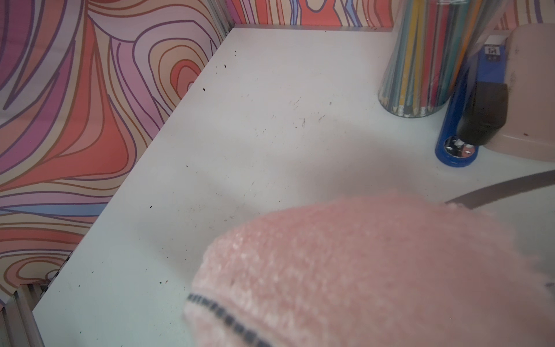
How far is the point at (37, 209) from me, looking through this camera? 0.374 m
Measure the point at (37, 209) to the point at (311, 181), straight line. 0.518 m
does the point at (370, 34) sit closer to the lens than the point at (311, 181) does nope
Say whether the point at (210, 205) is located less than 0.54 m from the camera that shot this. yep
